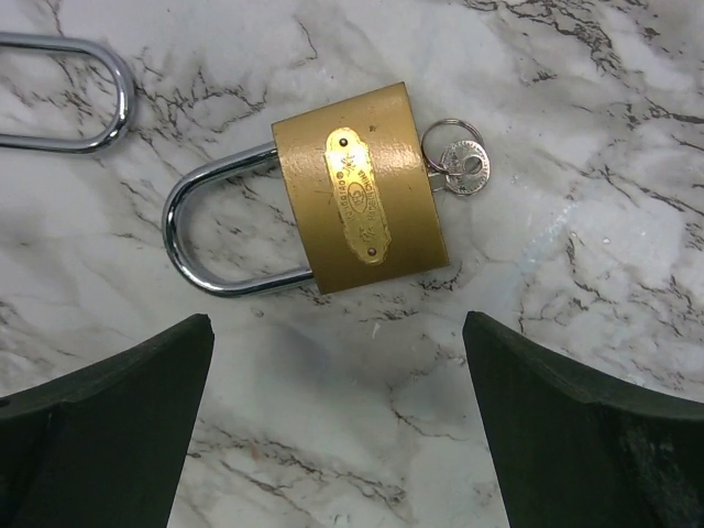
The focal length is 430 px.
**Question:** Estimate depth: point <453, 240>.
**Answer:** 16.7 centimetres

**Question:** Point <53, 246> and point <63, 57>: distance?
**Answer:** 8.1 centimetres

**Question:** Is point <548, 146> in front of point <303, 397>, as seen from the camera? True or false?
**Answer:** True

**Question:** Find the distance between point <128, 140> and the camera.
**Answer:** 18.0 centimetres

**Question:** is point <53, 246> closer than 10 centimetres to the camera
True or false?
**Answer:** False

**Question:** Along the viewing direction, how far away is point <96, 309>?
**Answer:** 19.7 centimetres

